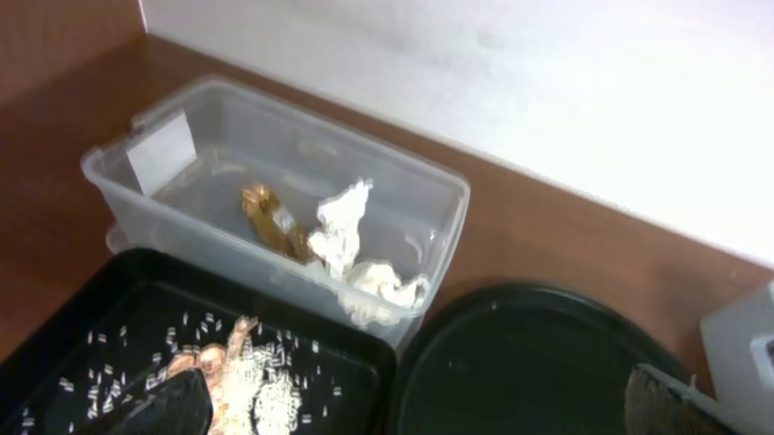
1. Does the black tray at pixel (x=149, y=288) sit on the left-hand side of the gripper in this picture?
Yes.
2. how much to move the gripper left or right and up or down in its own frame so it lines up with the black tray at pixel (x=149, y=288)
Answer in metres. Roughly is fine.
It's 0.26 metres left and 0.15 metres down.
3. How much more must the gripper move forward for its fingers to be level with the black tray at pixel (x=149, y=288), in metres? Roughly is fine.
About 0.27 metres along the axis.
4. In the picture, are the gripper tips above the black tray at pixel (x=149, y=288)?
No.
